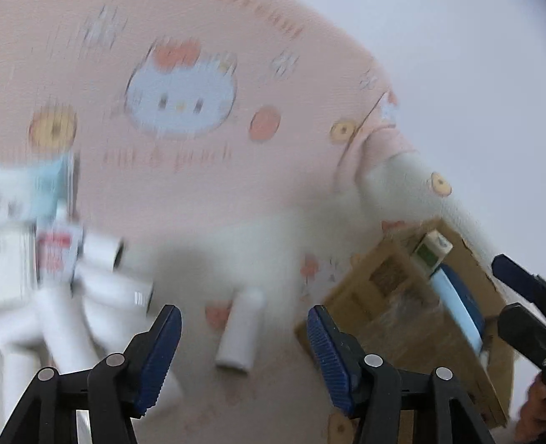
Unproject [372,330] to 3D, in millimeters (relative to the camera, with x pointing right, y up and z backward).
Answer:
(99, -102, -221)

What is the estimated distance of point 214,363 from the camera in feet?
0.808

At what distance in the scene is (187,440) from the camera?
16.9 cm

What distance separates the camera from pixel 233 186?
1.434 feet

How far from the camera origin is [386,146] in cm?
48.9

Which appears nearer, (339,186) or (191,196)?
(191,196)

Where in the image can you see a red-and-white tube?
(57, 250)

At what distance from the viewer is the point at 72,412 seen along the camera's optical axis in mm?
47

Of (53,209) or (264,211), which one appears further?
(264,211)

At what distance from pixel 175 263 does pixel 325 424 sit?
28.7cm

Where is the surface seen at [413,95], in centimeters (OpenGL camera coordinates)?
(36.0, 32.5, -52.6)

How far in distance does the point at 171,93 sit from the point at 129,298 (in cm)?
27.4

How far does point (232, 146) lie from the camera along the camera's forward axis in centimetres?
41.0

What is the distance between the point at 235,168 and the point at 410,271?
1.058ft

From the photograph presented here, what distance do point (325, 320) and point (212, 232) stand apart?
31.9 cm

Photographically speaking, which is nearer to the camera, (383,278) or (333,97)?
(383,278)

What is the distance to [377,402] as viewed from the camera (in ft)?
0.178

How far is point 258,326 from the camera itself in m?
0.294
